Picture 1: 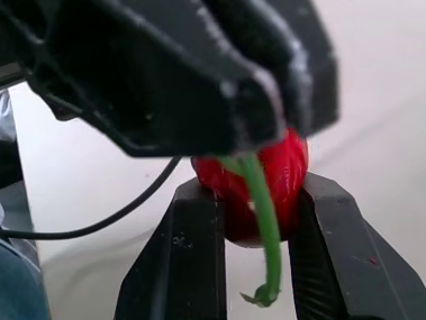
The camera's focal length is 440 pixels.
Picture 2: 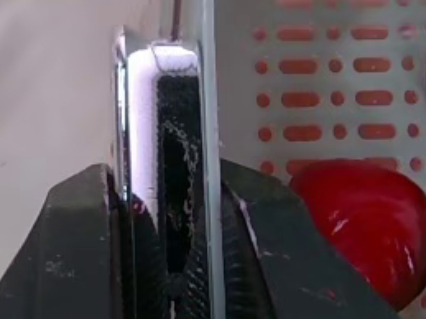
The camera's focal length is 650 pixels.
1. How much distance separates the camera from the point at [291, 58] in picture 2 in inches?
6.3 in
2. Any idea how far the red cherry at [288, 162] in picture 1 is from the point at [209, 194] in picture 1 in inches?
0.6 in
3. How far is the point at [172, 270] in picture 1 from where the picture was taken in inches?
2.5 in
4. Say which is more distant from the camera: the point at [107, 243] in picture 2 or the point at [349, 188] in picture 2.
the point at [349, 188] in picture 2
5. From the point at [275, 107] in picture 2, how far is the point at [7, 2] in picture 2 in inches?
2.9 in
